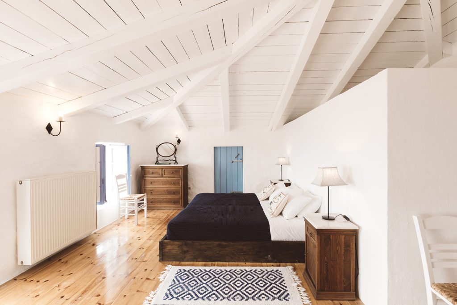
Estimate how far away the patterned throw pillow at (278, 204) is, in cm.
312.1
